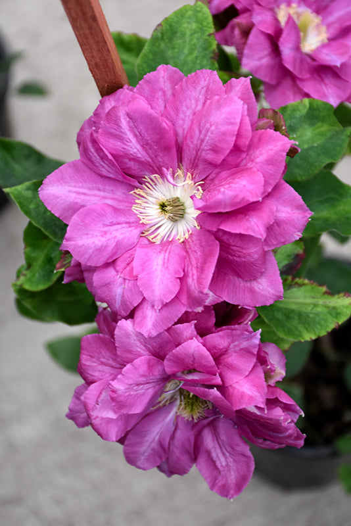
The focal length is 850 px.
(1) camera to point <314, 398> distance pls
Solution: 29.2 inches
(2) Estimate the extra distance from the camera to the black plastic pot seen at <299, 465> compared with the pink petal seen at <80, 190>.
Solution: 13.2 inches
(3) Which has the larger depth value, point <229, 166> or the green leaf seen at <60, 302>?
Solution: the green leaf seen at <60, 302>
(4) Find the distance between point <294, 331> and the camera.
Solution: 16.9 inches
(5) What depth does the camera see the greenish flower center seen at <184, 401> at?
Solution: 16.5 inches
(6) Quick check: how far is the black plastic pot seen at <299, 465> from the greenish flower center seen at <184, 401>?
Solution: 13.1 inches
